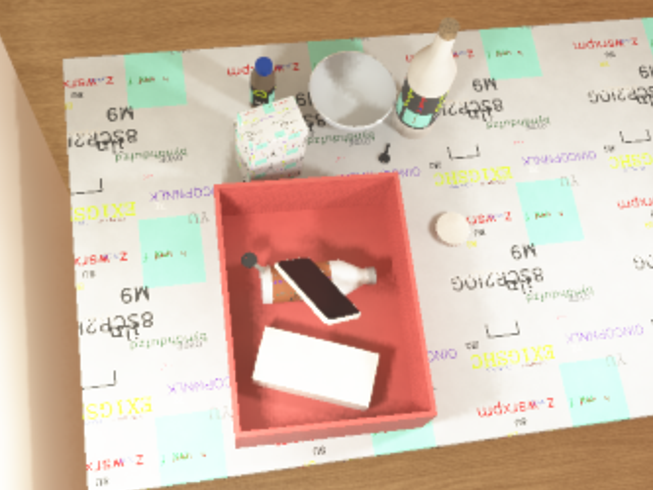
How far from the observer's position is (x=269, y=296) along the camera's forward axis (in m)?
1.43

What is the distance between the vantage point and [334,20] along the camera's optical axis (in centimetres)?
270.0

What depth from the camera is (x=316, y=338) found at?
146.0 centimetres

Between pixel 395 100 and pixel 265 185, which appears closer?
pixel 265 185

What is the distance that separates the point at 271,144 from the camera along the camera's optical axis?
1.40 meters

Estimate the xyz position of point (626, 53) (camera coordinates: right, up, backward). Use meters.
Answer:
(0.583, 0.372, -1.720)

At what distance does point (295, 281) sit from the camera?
4.527ft

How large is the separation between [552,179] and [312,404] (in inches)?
23.72

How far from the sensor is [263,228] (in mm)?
1518

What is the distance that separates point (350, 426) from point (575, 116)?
75.4cm

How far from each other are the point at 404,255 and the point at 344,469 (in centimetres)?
99.4

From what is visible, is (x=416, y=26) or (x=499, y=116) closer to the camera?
(x=499, y=116)

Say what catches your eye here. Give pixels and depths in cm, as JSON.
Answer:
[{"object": "phone", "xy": [318, 291], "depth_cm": 137.9}, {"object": "bowl", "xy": [351, 91], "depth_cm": 162.7}, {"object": "cap", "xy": [452, 230], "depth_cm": 153.9}, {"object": "bottle", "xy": [426, 85], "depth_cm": 143.5}]

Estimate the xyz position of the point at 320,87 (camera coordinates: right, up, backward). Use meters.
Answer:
(-0.011, 0.285, -1.607)

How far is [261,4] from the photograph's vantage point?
106.06 inches

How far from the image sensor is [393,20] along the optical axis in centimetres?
272.1

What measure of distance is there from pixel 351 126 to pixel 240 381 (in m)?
0.50
